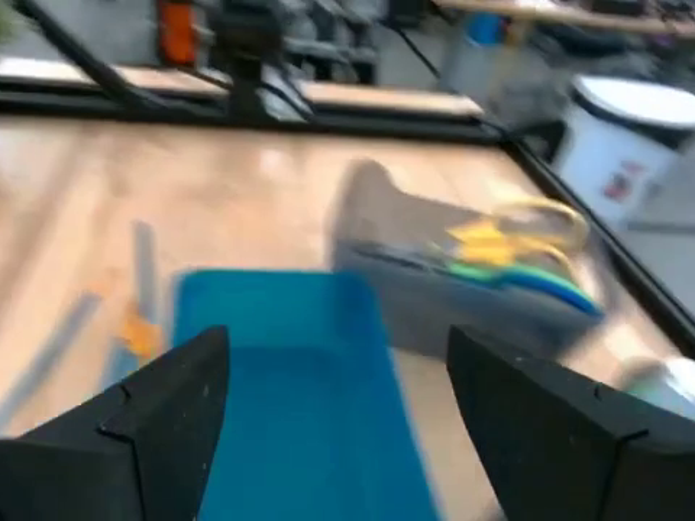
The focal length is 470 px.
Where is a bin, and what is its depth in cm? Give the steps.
Position in the image: (634, 120)
Edges: (572, 86), (665, 171)
Span in the image = sqrt((665 - 572)**2 + (171 - 86)**2) = 126 px
Actual span ~ 47.5 cm
Depth = focal length * actual span / span in the image = 470 * 47.5 / 126 = 177.2 cm
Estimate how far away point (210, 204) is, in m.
0.471
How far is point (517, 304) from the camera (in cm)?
30.9
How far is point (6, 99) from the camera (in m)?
0.554
